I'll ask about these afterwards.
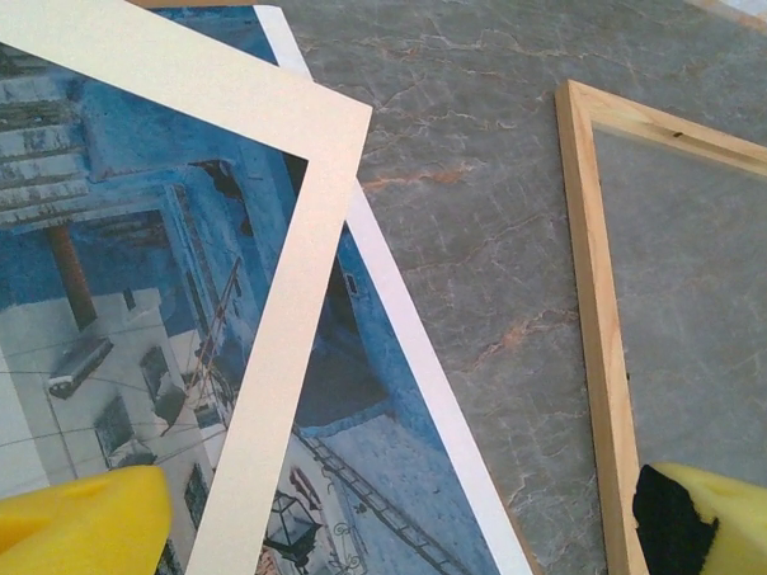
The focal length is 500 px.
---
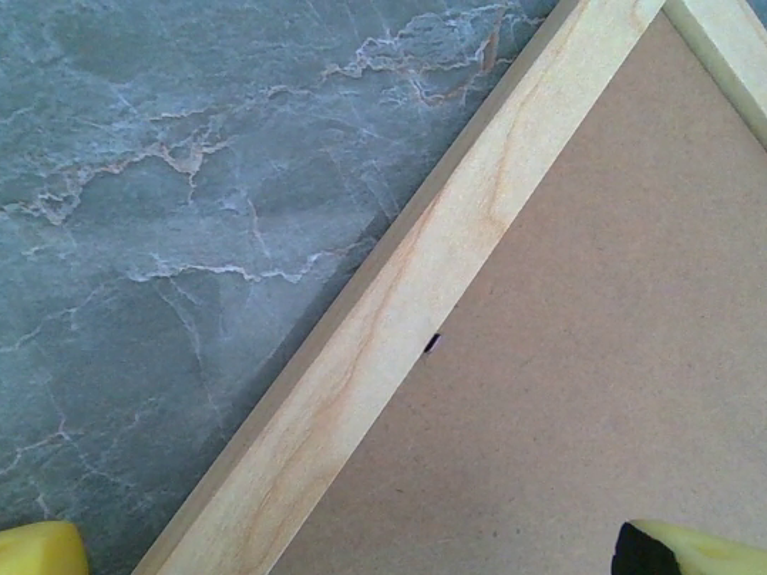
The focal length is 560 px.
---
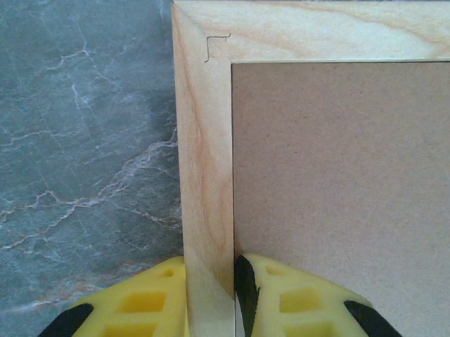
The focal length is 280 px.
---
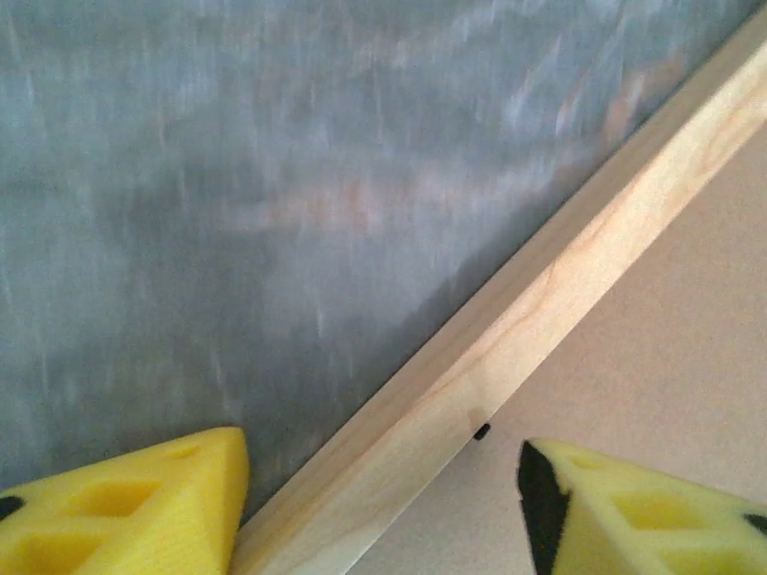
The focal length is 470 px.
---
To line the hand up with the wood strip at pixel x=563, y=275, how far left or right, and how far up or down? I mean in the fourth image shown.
Go 3.9 cm to the right and 3.0 cm up.

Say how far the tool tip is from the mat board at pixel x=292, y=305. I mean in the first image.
Close to 14.8 cm.

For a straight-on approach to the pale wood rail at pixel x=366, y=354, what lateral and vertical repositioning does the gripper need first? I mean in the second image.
Needs 0.3 cm to the right and 2.4 cm up to point at the pale wood rail at pixel x=366, y=354.

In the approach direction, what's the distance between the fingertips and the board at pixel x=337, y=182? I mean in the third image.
About 1.1 cm.

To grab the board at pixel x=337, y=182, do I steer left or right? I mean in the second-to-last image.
Right, as far as I can tell.

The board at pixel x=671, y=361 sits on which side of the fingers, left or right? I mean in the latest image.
Looks like right.

